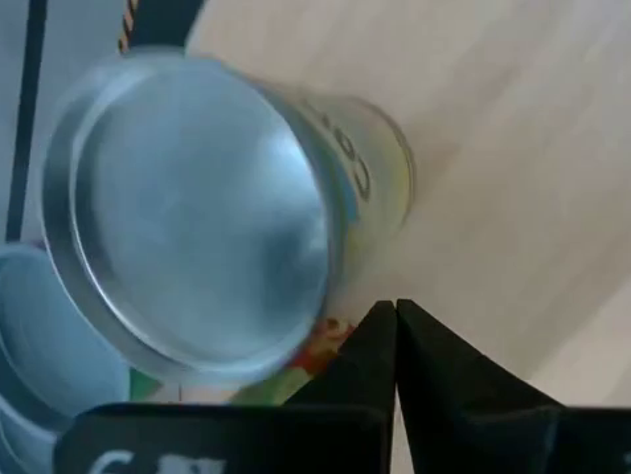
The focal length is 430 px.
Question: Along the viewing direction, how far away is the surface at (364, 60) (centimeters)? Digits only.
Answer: 15.7

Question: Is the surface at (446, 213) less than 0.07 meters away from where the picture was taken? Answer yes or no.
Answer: no

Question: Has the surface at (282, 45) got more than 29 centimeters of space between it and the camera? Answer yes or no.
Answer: no

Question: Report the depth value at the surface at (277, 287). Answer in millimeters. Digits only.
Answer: 90

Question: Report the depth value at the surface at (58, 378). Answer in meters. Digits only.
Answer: 0.149

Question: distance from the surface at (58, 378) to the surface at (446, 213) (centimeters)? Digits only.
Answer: 14.7

